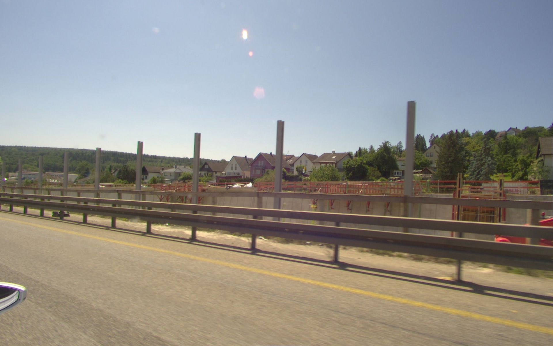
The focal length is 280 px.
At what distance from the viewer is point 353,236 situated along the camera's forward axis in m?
30.0

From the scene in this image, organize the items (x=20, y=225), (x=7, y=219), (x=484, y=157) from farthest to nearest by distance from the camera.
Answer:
(x=484, y=157)
(x=7, y=219)
(x=20, y=225)

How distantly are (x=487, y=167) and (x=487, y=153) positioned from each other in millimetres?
3408

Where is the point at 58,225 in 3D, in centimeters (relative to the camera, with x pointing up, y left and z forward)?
(-155, 744, 962)

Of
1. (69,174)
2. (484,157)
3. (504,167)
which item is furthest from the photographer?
(504,167)

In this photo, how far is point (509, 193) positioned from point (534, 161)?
50792 mm

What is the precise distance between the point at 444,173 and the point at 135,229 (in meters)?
51.1

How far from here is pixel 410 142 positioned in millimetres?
9020

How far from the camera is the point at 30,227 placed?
933cm

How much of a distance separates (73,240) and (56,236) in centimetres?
83

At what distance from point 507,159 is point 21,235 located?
318ft

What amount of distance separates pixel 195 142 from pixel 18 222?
7.46m

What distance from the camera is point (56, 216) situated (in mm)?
12018

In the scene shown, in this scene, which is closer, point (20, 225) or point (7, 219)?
point (20, 225)

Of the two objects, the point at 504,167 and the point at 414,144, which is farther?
the point at 504,167

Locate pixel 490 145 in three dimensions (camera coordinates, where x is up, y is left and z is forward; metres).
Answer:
(5.38, -36.26, 48.03)

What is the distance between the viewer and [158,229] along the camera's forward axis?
914cm

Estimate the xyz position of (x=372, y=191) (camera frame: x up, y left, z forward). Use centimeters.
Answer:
(-130, -1001, 2961)

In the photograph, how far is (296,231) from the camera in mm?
33823

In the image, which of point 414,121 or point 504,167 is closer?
point 414,121

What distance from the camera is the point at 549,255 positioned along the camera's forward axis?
1407 centimetres

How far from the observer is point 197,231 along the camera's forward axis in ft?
28.4

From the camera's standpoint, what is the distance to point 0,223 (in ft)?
33.6
